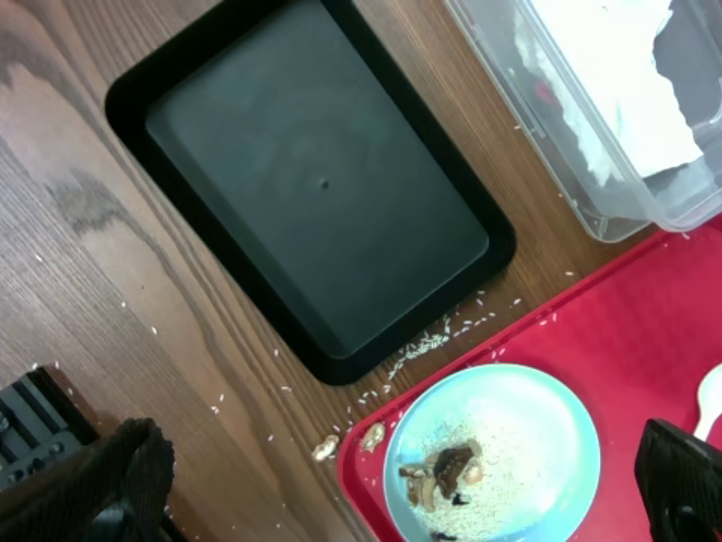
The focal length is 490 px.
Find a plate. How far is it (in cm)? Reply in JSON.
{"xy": [525, 429], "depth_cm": 42.4}
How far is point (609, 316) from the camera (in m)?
0.42
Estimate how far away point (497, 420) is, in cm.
42.1
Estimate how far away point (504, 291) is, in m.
0.41
